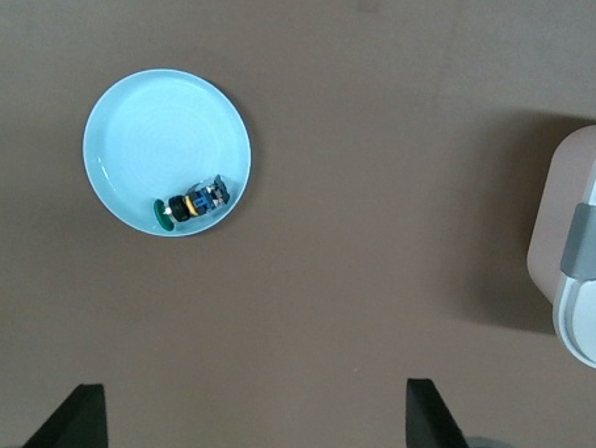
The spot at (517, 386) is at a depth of 64 cm.
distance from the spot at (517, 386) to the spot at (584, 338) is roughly 22 cm
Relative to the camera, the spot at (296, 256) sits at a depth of 60 cm.
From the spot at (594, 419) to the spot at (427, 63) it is 49 cm.
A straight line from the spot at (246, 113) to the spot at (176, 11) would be 13 cm long.
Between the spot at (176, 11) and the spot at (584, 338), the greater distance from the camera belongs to the spot at (176, 11).
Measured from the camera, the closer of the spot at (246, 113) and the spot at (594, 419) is the spot at (246, 113).
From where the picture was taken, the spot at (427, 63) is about 54 cm away.
